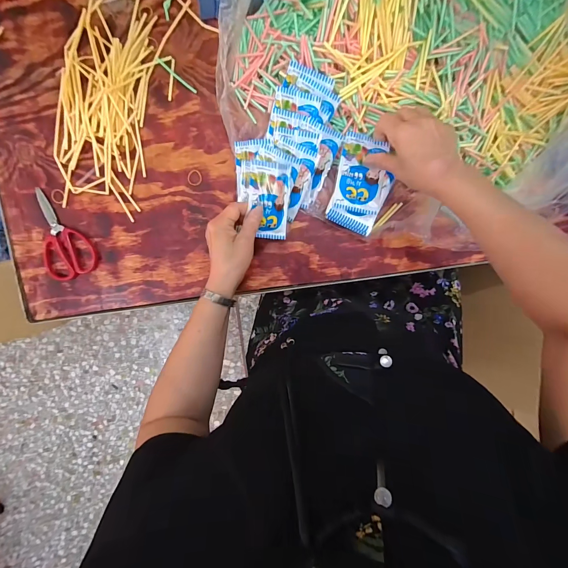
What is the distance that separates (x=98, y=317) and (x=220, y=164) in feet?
3.188

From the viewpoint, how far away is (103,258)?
49.9 cm

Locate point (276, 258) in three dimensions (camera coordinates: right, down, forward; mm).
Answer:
(-12, -39, 480)

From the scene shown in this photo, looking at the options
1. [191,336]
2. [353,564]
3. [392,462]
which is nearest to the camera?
[353,564]

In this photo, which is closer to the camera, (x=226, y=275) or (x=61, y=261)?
(x=226, y=275)

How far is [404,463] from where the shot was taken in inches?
8.30

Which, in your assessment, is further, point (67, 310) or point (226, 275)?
point (67, 310)

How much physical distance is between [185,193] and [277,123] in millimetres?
175

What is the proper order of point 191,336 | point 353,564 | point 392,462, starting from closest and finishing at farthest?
point 353,564 → point 392,462 → point 191,336

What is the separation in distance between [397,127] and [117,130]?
0.398 m

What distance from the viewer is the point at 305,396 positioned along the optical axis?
25.0 centimetres

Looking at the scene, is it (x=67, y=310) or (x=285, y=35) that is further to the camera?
(x=67, y=310)

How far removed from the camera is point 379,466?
0.689 ft

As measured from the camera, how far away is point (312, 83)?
16.33 inches

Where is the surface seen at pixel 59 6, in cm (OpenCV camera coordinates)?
(-33.1, -41.1, 45.2)

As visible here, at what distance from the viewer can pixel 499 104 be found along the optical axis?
0.418 m

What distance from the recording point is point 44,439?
1.241 metres

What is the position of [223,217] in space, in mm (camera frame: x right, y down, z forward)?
(-79, -86, 396)

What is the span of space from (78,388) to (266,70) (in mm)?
1308

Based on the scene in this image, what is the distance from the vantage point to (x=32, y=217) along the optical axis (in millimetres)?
495

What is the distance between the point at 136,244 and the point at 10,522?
1631 millimetres

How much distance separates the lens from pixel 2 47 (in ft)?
1.493

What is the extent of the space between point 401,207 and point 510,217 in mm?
172
